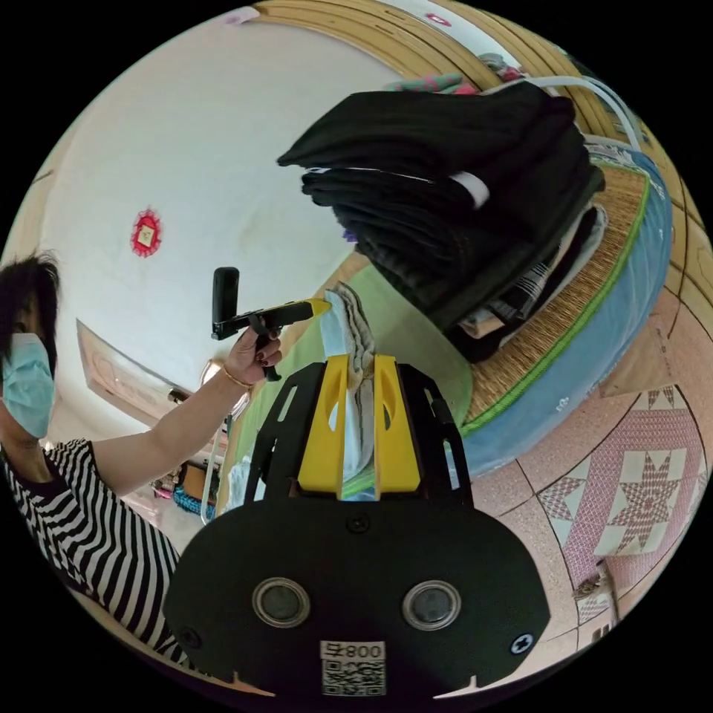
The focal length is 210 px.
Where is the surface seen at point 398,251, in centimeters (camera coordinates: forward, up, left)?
(23.9, 13.9, -4.7)

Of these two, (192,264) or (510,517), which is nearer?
(510,517)

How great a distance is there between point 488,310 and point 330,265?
3.505ft

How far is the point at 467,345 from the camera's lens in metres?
0.28

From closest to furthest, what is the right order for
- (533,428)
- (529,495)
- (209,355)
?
1. (533,428)
2. (529,495)
3. (209,355)

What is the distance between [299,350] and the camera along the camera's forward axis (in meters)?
0.92

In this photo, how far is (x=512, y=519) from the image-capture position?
0.52 metres

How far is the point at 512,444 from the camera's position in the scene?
0.27 m

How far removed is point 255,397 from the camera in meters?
1.20

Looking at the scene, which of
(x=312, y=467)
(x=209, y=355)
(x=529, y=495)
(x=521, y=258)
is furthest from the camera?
(x=209, y=355)

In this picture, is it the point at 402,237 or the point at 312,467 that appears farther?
the point at 402,237

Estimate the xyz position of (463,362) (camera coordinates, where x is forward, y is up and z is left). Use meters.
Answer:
(0.327, 0.001, -0.171)

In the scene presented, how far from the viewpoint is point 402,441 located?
0.07m

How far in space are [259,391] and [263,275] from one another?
0.68m

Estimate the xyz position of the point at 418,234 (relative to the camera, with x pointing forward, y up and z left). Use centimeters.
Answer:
(17.4, 12.2, -5.5)

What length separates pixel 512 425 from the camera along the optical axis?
10.00 inches

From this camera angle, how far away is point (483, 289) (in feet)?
0.60

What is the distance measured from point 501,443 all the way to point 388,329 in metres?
0.37

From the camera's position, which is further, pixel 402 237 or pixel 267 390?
pixel 267 390

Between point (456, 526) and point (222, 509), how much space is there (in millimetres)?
1399

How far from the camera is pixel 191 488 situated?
185.0 cm

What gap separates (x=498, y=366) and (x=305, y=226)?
110.6cm

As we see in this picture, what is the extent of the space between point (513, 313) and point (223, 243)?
130.0cm
